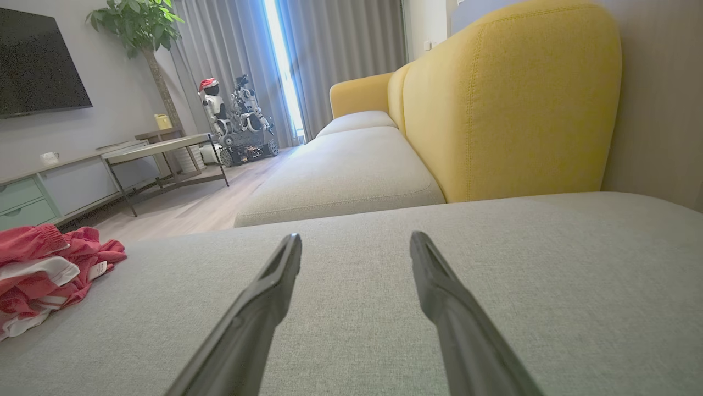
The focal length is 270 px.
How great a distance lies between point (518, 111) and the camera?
0.505 meters

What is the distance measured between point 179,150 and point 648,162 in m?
3.647

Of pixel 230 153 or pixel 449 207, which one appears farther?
pixel 230 153

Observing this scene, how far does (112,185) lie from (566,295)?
9.936 ft

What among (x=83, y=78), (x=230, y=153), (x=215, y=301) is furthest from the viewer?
(x=230, y=153)

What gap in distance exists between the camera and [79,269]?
0.408 metres

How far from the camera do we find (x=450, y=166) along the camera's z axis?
0.641 metres

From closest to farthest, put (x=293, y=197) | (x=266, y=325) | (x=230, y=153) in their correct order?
(x=266, y=325) → (x=293, y=197) → (x=230, y=153)

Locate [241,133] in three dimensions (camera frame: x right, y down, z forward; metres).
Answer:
(-1.385, -1.085, 3.369)

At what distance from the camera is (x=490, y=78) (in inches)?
19.46

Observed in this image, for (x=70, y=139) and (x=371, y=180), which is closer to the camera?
(x=371, y=180)

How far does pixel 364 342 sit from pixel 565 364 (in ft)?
0.481

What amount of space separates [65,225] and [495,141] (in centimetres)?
296.8

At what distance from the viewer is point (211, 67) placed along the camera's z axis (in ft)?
11.637

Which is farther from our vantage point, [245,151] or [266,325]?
[245,151]

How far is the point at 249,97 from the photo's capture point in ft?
10.836

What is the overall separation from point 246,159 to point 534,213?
3435 mm

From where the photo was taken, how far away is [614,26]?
446 mm

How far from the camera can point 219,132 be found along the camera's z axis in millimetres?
3458

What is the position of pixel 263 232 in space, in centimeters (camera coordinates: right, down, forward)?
(-15.4, 2.2, 47.4)

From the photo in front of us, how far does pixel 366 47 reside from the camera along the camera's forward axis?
3.369m

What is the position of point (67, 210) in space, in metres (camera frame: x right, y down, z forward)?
(-2.045, -0.070, 1.859)

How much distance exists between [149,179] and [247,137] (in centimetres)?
122.9
